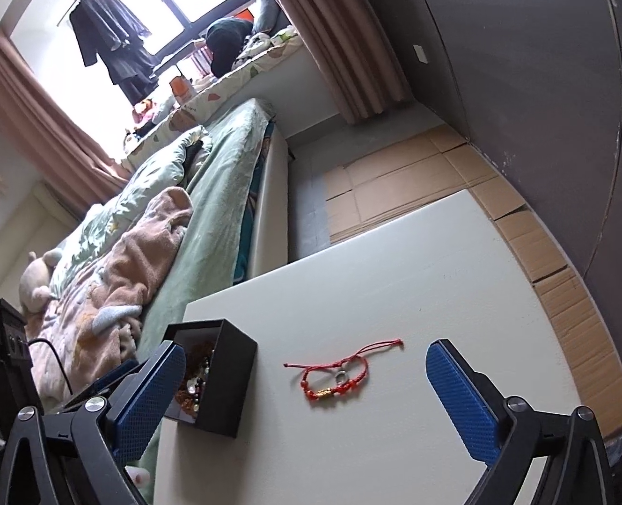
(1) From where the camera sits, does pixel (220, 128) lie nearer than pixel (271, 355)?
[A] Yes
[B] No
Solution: B
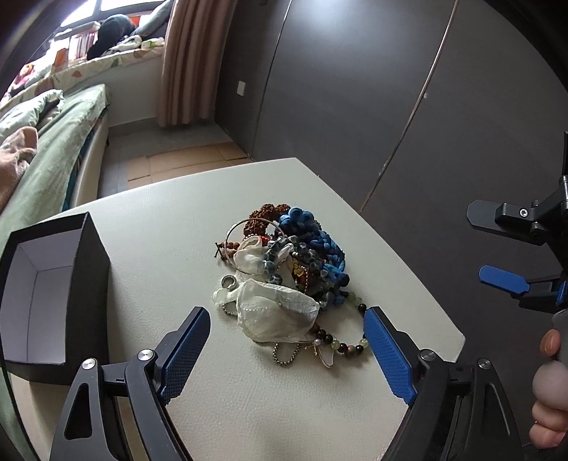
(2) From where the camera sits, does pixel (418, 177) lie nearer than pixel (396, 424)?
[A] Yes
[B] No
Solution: B
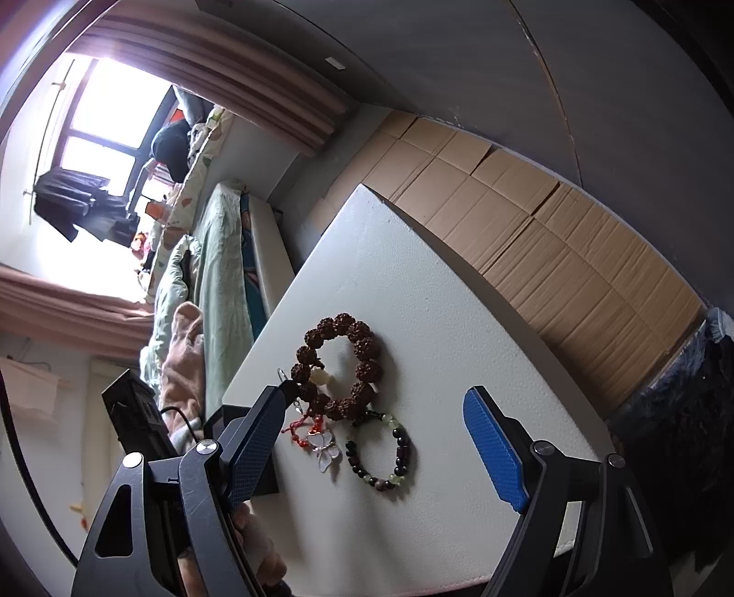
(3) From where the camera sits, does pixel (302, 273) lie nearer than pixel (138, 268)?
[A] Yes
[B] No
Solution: A
